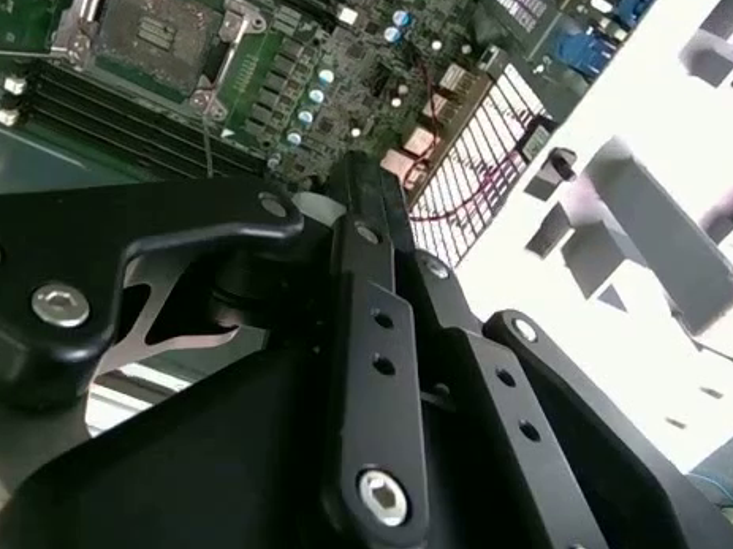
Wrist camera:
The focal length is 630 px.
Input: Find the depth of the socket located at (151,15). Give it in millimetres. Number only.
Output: 314
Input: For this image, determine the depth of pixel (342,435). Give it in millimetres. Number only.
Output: 69
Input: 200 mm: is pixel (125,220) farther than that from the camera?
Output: No.
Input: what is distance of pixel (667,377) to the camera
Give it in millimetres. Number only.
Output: 510
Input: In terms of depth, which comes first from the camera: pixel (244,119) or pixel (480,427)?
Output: pixel (480,427)
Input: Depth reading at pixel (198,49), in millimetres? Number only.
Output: 325
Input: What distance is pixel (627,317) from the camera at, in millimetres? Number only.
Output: 472
